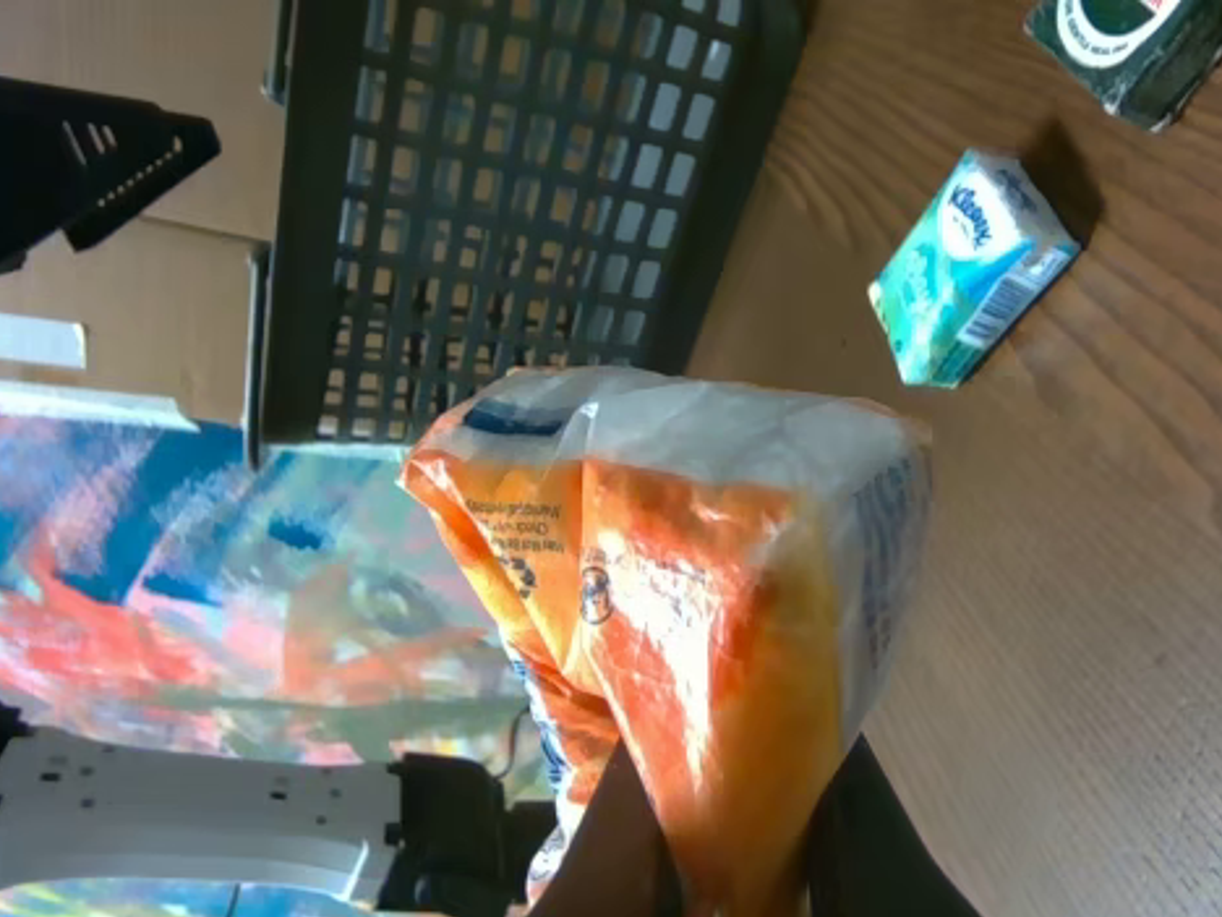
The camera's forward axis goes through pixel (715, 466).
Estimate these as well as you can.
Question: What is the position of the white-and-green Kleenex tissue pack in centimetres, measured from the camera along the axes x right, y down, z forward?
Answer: 9.2, -7.3, 28.6

